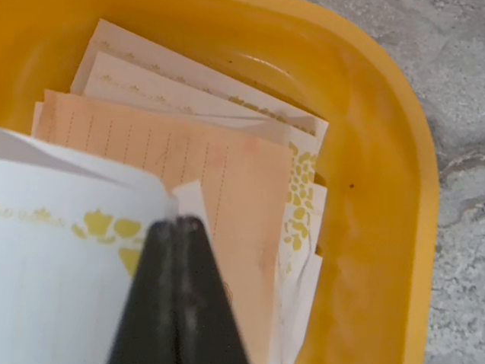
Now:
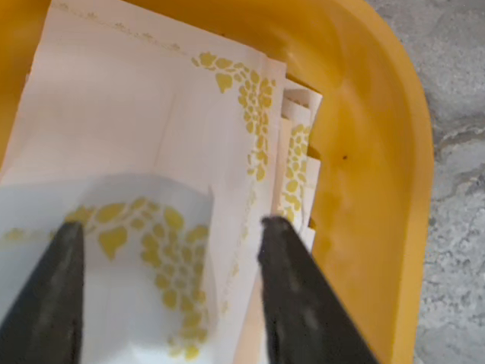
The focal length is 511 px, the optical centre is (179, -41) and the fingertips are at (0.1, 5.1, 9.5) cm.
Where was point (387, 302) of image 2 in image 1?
[394, 329]
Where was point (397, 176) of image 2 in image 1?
[403, 203]
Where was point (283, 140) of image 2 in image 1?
[290, 168]
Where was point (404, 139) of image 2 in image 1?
[409, 167]
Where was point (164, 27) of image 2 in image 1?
[172, 60]
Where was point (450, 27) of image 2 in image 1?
[454, 53]
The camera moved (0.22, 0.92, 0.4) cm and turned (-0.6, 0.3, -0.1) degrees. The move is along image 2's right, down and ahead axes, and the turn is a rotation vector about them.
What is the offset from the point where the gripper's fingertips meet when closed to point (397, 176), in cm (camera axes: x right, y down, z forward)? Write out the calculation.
Same point in image 1: (403, 203)
Lens distortion: small, but non-square pixels can throw off triangulation
Depth ~ 15.5 cm
Right of the camera ~ 6.7 cm
Down from the camera ~ 6.2 cm
From the fingertips = (right, down, depth) - fingertips = (6.7, 6.2, 15.5) - (0.1, 5.1, 9.5) = (6.6, 1.1, 6.0) cm
Is that point where the fingertips would close? no
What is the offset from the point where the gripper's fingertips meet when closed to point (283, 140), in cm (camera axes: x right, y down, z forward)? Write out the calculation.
Same point in image 1: (290, 168)
Lens distortion: small, but non-square pixels can throw off triangulation
Depth ~ 19.7 cm
Right of the camera ~ 4.0 cm
Down from the camera ~ 6.5 cm
From the fingertips = (right, down, depth) - fingertips = (4.0, 6.5, 19.7) - (0.1, 5.1, 9.5) = (3.9, 1.4, 10.2) cm
Is that point where the fingertips would close? no
